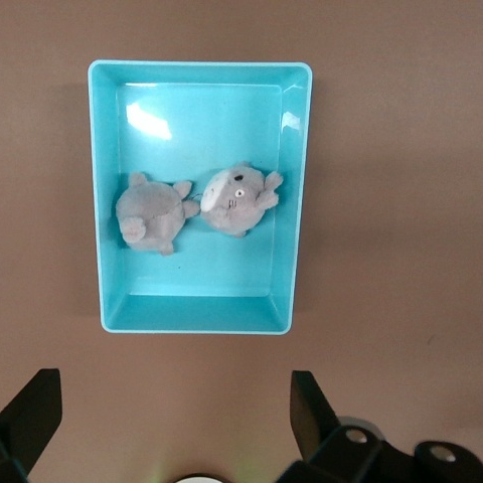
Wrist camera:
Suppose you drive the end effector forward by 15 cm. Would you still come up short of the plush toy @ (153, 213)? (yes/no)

Yes.

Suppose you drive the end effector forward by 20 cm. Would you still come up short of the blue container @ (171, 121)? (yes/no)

Yes.

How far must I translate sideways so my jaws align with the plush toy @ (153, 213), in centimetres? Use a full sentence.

Laterally, the plush toy @ (153, 213) lies away from the gripper tips by 5.0 cm left.

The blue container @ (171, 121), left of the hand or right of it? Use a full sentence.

To grasp the blue container @ (171, 121), the jaws have to slide left.

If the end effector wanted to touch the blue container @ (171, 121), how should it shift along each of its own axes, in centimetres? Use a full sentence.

In the end effector's own frame, reaching the blue container @ (171, 121) takes a move of 2.9 cm left, 19.8 cm up and 38.2 cm forward.

